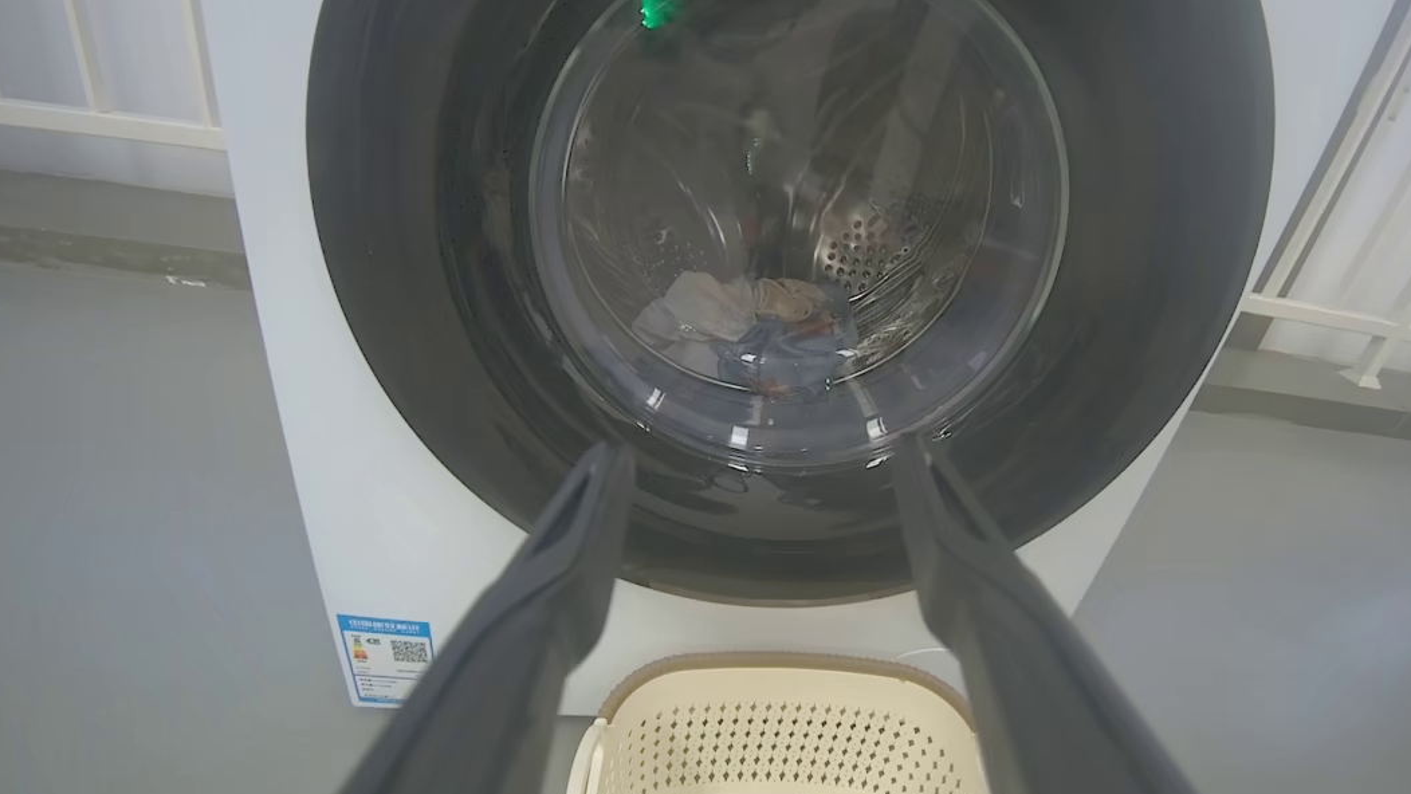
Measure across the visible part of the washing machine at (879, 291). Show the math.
Real size ≈ 53.7 cm
Edge pixels: (255, 291), (1242, 291)
Size in the image = 1242 - 255 = 987 px
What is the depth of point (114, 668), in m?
0.53
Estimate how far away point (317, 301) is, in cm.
36.2
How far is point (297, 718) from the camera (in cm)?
52.5
